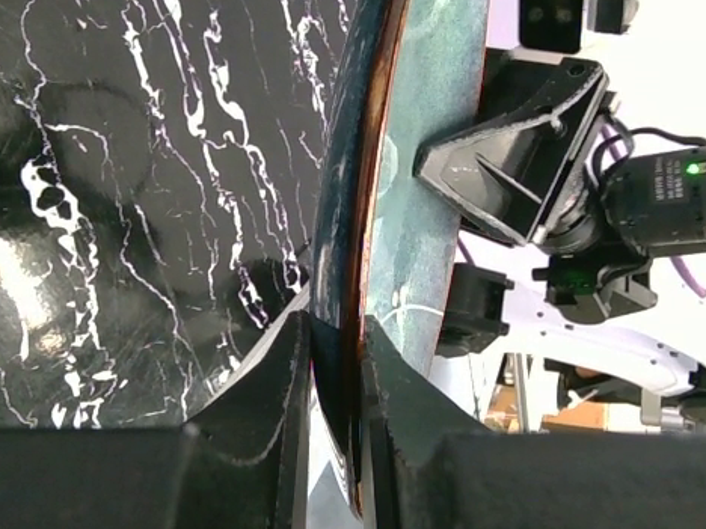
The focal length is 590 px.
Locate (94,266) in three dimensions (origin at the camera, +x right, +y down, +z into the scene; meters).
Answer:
(-0.145, 0.001, 0.327)

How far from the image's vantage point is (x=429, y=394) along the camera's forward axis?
91 millimetres

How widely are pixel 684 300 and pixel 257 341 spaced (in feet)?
1.11

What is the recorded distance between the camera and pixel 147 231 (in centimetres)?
36.3

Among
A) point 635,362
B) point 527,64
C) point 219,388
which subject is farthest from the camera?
point 635,362

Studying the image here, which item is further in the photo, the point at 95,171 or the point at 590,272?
the point at 590,272

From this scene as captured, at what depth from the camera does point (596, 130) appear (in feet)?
1.00

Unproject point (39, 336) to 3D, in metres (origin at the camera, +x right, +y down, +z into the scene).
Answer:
(-0.159, 0.037, 0.297)

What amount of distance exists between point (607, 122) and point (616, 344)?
30.7 centimetres

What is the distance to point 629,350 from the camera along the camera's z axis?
1.813 feet

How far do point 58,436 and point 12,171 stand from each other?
0.29 metres

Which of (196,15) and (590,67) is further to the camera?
(196,15)

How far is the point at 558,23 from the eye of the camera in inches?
12.91

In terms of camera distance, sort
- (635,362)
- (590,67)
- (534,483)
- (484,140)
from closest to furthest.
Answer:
(534,483), (484,140), (590,67), (635,362)

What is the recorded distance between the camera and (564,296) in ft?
1.36

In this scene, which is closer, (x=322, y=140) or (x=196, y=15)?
(x=196, y=15)

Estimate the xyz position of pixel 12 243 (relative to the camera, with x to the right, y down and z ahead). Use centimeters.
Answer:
(-16.6, -1.0, 28.3)

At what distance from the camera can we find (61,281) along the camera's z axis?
30.8 centimetres

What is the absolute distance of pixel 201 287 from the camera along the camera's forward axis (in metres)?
0.41

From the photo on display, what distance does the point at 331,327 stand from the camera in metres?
0.12

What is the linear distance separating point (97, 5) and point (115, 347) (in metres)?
0.20

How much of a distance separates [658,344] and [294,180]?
0.37 metres

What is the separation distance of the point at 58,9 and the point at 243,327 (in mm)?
251
